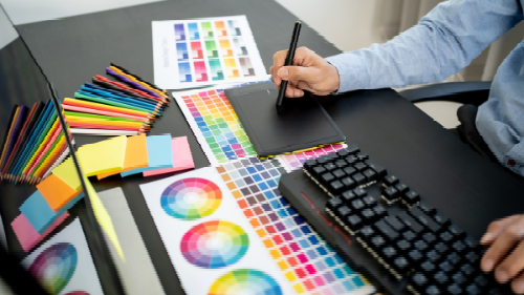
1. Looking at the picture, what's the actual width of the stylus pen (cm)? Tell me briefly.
1.4 centimeters, roughly.
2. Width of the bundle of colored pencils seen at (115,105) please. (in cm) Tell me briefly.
Best guess: 10.8 centimeters.
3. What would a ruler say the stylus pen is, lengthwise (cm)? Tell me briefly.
It's about 14.7 centimeters long.
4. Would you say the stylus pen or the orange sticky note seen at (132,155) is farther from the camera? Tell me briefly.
That would be the stylus pen.
